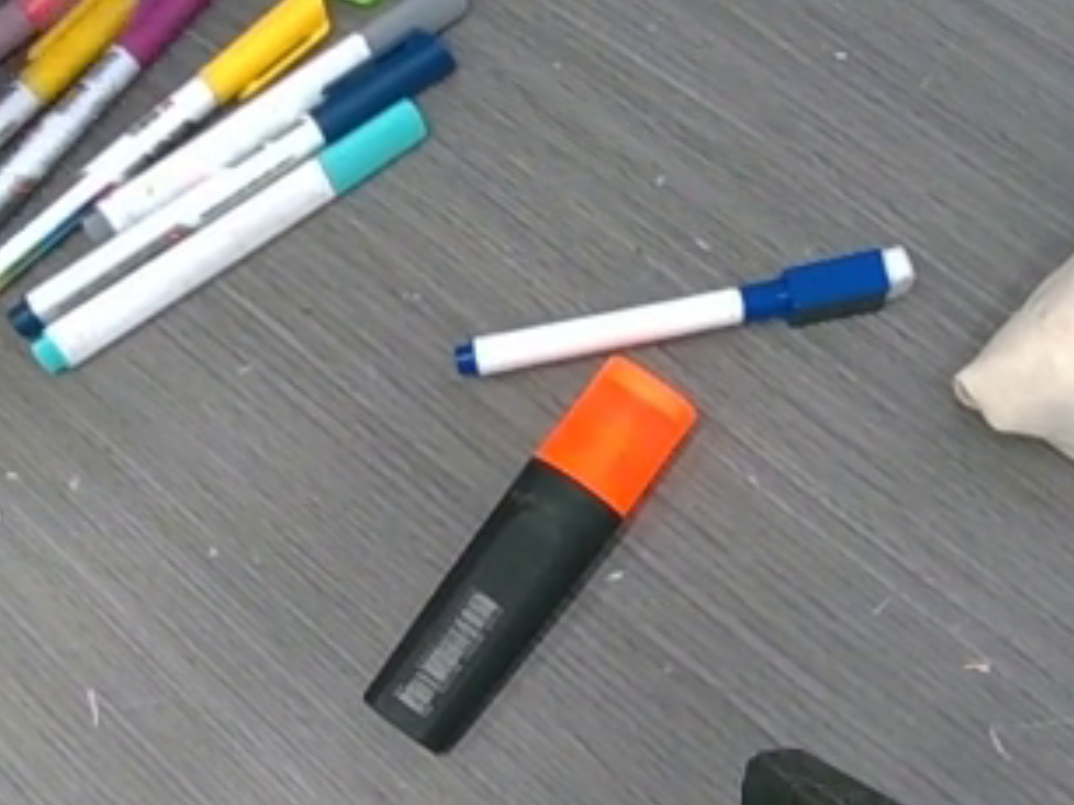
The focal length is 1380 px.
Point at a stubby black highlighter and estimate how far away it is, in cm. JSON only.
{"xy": [613, 439], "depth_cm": 33.2}
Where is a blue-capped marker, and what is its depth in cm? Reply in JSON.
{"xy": [855, 281], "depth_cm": 33.2}
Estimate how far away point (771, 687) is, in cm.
32.7
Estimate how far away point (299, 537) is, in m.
0.36
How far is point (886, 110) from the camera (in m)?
0.35
